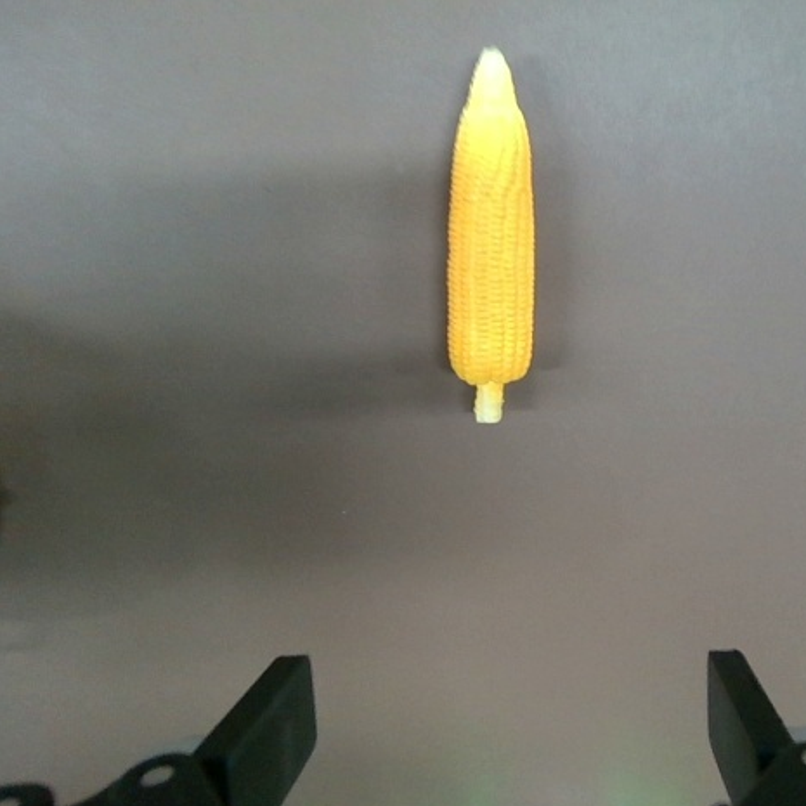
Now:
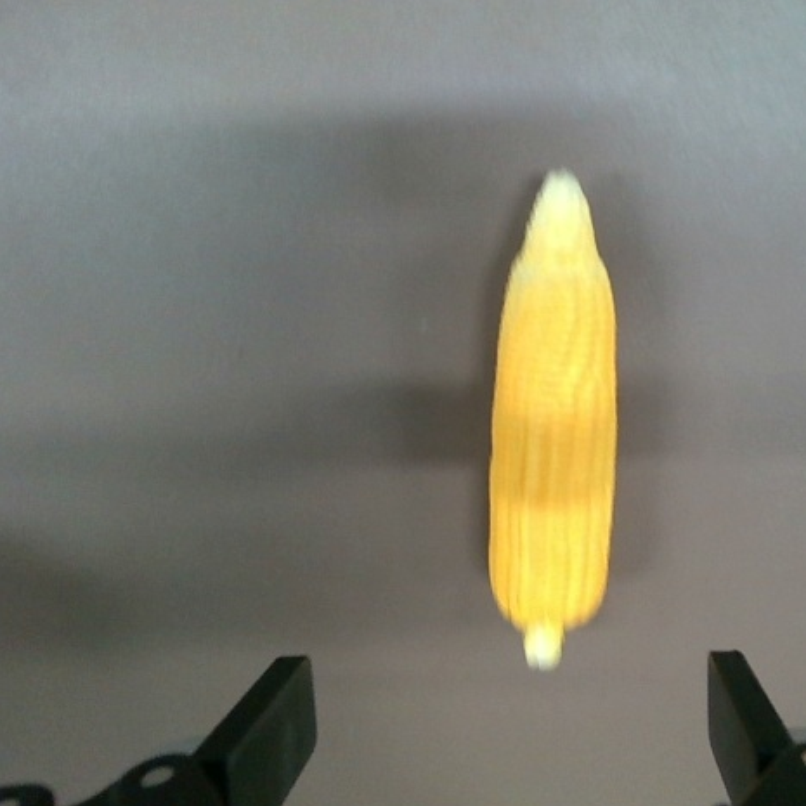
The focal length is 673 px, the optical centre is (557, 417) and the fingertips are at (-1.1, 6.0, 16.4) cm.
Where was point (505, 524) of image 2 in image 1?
[458, 302]
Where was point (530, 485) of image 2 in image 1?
[473, 264]
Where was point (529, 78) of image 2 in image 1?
out of view
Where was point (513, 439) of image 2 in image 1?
[461, 231]
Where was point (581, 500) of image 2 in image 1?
[511, 273]
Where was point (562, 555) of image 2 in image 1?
[498, 318]
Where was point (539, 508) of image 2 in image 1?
[481, 282]
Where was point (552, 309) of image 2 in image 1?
[486, 139]
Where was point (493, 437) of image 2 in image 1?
[448, 238]
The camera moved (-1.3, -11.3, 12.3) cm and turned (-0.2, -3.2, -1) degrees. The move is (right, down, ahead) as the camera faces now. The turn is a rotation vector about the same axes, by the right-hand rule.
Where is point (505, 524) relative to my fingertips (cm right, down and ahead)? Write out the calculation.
In image 1: (458, 302)
Lens distortion: small
Without the rotation = (458, 302) rotated by (0.2, 3.2, 1) degrees = (498, 299)
Shift in y = 299 − 524 = -225 px
Pixels from centre = 299 − 417 = -118 px
Depth = (focal length × move down − pixels from centre × move ahead) ÷ shift = (673 × (-11.3) − (-118) × 12.3) ÷ (-225) = (-7604.9 − (-1451.4)) ÷ (-225) = -6153.5 ÷ (-225) = 27.3 cm
Right of the camera = (x − centre x) × depth ÷ focal length = (505 − 557) × 27.3 ÷ 673 = -2.1 cm
Down from the camera = (y − centre y) × depth ÷ focal length = (524 − 417) × 27.3 ÷ 673 = 4.3 cm
Offset = (right, down, depth) − fingertips = (-2.1, 4.3, 27.3) − (-1.1, 6.0, 16.4) = (-1.0, -1.7, 10.9) cm
Would the fingertips close on that exact spot? no
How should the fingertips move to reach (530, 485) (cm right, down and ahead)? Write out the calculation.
In image 1: (473, 264)
Lens distortion: small
Without the rotation = (473, 264) rotated by (0.2, 3.2, 1) degrees = (514, 261)
Shift in y = 261 − 485 = -224 px
Pixels from centre = 261 − 417 = -156 px
Depth = (focal length × move down − pixels from centre × move ahead) ÷ shift = (673 × (-11.3) − (-156) × 12.3) ÷ (-224) = (-7604.9 − (-1918.8)) ÷ (-224) = -5686.1 ÷ (-224) = 25.4 cm
Right of the camera = (x − centre x) × depth ÷ focal length = (530 − 557) × 25.4 ÷ 673 = -1.0 cm
Down from the camera = (y − centre y) × depth ÷ focal length = (485 − 417) × 25.4 ÷ 673 = 2.6 cm
Offset = (right, down, depth) − fingertips = (-1.0, 2.6, 25.4) − (-1.1, 6.0, 16.4) = (0.1, -3.4, 9.0) cm
Would the fingertips close on that exact spot? no
